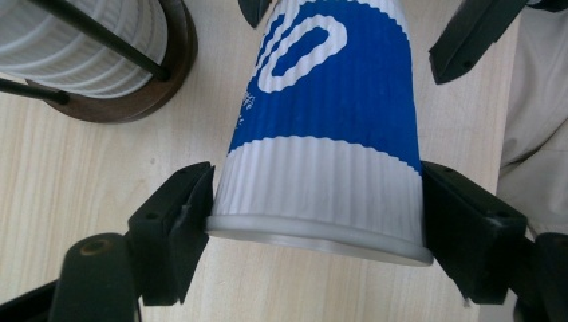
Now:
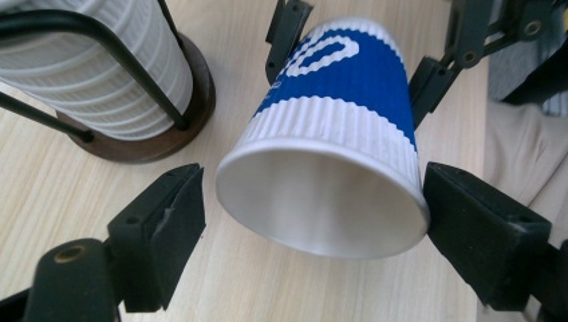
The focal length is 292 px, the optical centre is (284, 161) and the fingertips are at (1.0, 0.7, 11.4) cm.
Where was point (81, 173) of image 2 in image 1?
[66, 138]
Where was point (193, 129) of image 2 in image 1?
[176, 78]
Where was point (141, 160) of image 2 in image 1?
[125, 119]
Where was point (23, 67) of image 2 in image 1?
out of view
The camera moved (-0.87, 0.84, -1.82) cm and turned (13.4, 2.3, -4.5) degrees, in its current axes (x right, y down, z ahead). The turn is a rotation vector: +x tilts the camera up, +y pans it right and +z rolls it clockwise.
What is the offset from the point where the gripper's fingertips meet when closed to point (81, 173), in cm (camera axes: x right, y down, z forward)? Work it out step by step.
In image 1: (66, 138)
Lens distortion: small
With the camera's turn undone = (66, 138) rotated by (-13.4, -2.3, 4.5) degrees = (47, 189)
Disparity in x = 47 - 81 = -34 px
Pixels from centre = 47 - 284 = -237 px
Depth = (focal length * move right - pixels from centre * move ahead) / disparity = (292 * (-0.87) - (-237) * (-1.82)) / (-34) = (-254.04 - 431.34) / (-34) = -685.38 / (-34) = 20.2 cm
Right of the camera: about -14.3 cm
Down from the camera: about 0.9 cm
Offset = (right, down, depth) - fingertips = (-14.3, 0.9, 20.2) - (1.0, 0.7, 11.4) = (-15.3, 0.2, 8.8) cm
Between the fingers? no
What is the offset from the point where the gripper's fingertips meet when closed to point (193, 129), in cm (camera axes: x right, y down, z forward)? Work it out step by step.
In image 1: (176, 78)
Lens distortion: small
With the camera's turn undone = (176, 78) rotated by (-13.4, -2.3, 4.5) degrees = (171, 139)
Disparity in x = 171 - 193 = -22 px
Pixels from centre = 171 - 284 = -113 px
Depth = (focal length * move right - pixels from centre * move ahead) / disparity = (292 * (-0.87) - (-113) * (-1.82)) / (-22) = (-254.04 - 205.66) / (-22) = -459.7 / (-22) = 20.9 cm
Right of the camera = (x - centre x) * depth / focal length = (193 - 284) * 20.9 / 292 = -6.5 cm
Down from the camera = (y - centre y) * depth / focal length = (129 - 161) * 20.9 / 292 = -2.3 cm
Offset = (right, down, depth) - fingertips = (-6.5, -2.3, 20.9) - (1.0, 0.7, 11.4) = (-7.5, -3.0, 9.5) cm
Between the fingers? no
